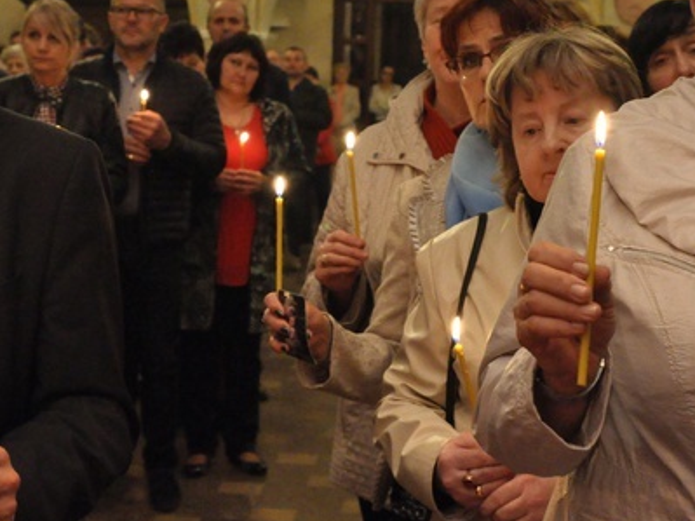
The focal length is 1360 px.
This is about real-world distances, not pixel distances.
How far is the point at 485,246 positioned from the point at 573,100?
0.31 m

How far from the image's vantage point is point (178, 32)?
21.3 feet

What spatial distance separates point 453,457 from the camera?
7.45 feet

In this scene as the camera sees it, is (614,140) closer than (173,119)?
Yes

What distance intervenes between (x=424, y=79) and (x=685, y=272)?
168cm

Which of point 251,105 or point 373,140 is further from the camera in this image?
point 251,105

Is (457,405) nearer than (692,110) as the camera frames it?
No

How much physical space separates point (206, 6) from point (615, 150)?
44.6 feet

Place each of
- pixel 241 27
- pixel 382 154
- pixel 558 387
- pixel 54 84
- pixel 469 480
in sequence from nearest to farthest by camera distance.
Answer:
pixel 558 387
pixel 469 480
pixel 382 154
pixel 54 84
pixel 241 27

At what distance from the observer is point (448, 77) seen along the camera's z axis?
3.20 meters

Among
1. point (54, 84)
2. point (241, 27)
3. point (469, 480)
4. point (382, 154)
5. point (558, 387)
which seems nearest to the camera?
point (558, 387)

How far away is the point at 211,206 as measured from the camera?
231 inches

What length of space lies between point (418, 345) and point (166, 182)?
3.24m

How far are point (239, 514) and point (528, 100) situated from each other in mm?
3356

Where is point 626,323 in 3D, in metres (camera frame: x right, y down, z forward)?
(0.36, 0.08, 1.79)

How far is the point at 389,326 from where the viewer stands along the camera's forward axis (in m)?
2.97

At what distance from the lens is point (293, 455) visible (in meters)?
6.38

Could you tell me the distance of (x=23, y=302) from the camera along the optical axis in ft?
6.57

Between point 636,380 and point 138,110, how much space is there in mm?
4215

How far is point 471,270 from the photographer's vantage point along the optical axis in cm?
244

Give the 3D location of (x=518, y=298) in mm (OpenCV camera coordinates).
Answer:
(219, 49, 1768)

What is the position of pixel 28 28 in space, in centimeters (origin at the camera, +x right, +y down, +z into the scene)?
(-135, -98, 569)

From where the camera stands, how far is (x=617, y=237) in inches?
71.9
